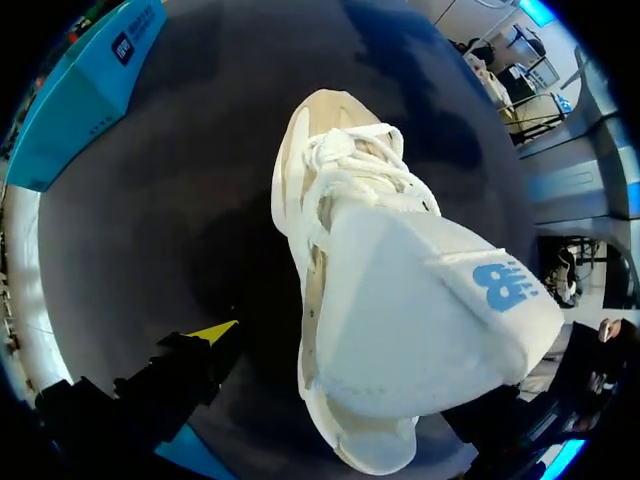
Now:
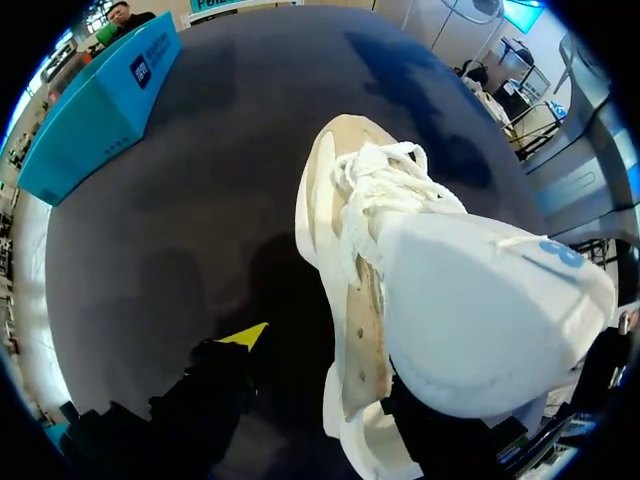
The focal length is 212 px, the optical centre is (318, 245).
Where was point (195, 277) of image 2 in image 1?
[179, 253]
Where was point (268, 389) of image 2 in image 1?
[249, 357]
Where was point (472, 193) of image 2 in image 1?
[458, 173]
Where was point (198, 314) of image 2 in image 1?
[183, 288]
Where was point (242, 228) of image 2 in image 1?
[222, 203]
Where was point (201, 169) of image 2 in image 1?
[182, 145]
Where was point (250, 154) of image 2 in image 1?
[230, 128]
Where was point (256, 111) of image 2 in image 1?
[238, 82]
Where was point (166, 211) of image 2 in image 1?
[149, 189]
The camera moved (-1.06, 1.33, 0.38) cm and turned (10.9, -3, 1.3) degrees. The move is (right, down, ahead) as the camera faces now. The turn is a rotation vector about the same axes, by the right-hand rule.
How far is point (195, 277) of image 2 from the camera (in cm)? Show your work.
In image 1: (179, 253)
Lens distortion: too large to triangulate
Estimated depth ~ 16.3 cm
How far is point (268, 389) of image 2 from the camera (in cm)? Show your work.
In image 1: (249, 357)
Lens distortion: too large to triangulate
Estimated depth ~ 14.8 cm
